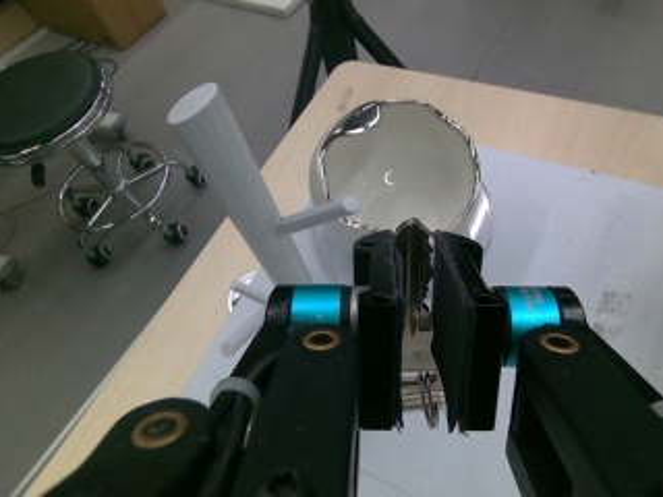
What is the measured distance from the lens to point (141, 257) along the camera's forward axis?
130.7cm

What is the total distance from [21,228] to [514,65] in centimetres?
165.6

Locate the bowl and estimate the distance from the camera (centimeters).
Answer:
(398, 156), 38.5 centimeters

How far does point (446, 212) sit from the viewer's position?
0.38m

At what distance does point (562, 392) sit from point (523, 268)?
13.39 inches

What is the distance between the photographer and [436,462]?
0.31m

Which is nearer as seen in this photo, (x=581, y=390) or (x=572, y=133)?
(x=581, y=390)

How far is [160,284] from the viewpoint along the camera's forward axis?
1243 millimetres

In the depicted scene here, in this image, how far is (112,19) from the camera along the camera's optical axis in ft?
6.13

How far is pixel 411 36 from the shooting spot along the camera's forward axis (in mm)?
1635

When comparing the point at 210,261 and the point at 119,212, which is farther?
the point at 119,212

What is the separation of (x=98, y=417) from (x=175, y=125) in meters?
0.34

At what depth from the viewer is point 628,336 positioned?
0.32 m

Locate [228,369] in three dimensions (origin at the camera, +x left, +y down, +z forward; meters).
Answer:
(0.083, 0.099, 0.377)

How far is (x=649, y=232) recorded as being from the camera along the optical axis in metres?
0.36

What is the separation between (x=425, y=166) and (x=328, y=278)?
130 millimetres

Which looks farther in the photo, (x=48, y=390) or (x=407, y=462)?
(x=48, y=390)

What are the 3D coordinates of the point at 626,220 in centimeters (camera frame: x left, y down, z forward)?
(-26.1, -2.5, 37.4)

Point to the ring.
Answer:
(427, 398)

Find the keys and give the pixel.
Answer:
(413, 257)
